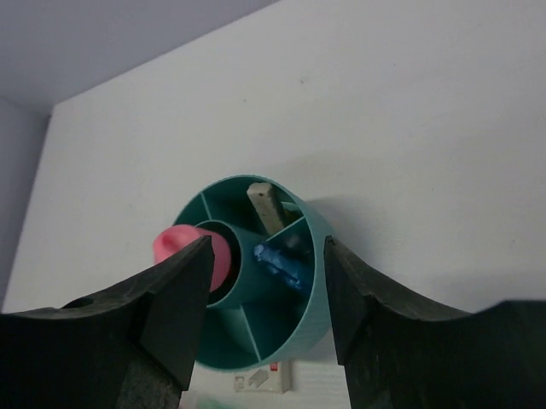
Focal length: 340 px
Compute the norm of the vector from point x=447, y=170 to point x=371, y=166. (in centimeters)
6.7 cm
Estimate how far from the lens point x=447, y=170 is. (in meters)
0.289 m
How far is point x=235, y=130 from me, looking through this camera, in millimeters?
423 mm
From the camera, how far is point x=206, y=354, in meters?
0.257 m
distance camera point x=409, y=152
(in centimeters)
30.9 cm
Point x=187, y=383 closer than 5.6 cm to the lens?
no
